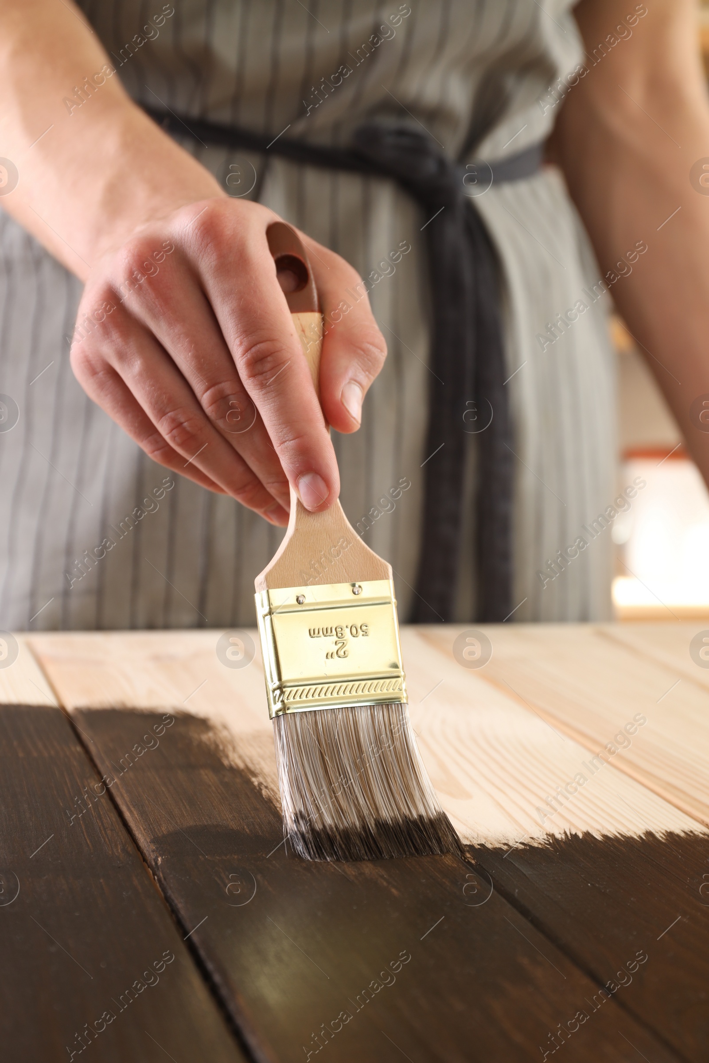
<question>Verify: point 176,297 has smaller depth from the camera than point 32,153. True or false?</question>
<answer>True</answer>
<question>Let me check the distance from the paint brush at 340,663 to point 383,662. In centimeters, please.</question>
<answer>1.6 cm</answer>
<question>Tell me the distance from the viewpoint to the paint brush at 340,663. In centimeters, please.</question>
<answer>49.6 cm</answer>
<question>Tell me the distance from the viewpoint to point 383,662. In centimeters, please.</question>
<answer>50.1 cm</answer>
